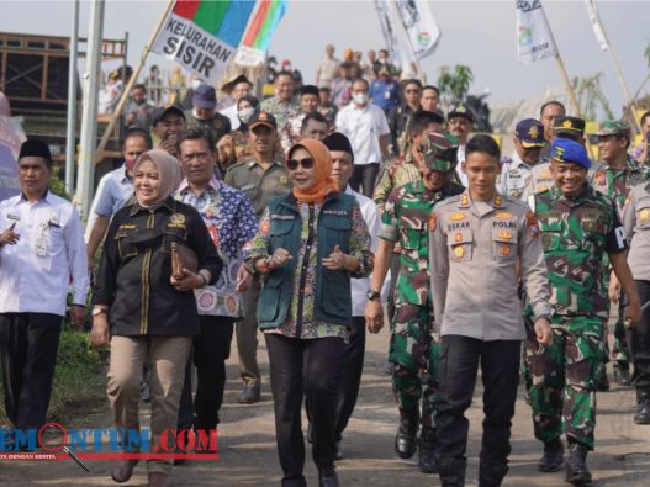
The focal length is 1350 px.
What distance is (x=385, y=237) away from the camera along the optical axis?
8.80 meters

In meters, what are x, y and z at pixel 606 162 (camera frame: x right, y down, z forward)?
(2.46, -0.71, 11.78)

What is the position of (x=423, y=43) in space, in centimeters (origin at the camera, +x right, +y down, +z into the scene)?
(174, -352, 2378)

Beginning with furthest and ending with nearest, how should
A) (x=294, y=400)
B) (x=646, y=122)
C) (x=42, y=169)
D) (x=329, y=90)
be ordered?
(x=329, y=90) > (x=646, y=122) > (x=42, y=169) > (x=294, y=400)

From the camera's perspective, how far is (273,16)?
18065mm

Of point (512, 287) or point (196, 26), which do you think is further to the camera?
point (196, 26)

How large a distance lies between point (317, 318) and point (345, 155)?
6.37 feet

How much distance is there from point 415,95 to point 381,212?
848 centimetres

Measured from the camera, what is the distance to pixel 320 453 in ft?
25.5

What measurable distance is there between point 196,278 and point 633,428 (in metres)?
3.95

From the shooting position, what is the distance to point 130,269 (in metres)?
7.78

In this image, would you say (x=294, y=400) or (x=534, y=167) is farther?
(x=534, y=167)

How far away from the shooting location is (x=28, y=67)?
88.0 ft

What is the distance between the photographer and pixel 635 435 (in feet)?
32.0

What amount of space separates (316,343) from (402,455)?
1680 mm

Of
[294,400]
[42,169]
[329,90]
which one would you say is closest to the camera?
[294,400]

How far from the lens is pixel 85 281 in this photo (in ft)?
28.9

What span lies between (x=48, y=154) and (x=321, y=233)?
89.6 inches

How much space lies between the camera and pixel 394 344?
8647mm

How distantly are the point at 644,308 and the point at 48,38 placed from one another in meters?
19.0

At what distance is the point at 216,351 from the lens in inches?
340

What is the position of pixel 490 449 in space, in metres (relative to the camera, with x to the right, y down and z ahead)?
(0.94, 1.17, 7.63)

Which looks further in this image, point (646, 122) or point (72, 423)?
point (646, 122)
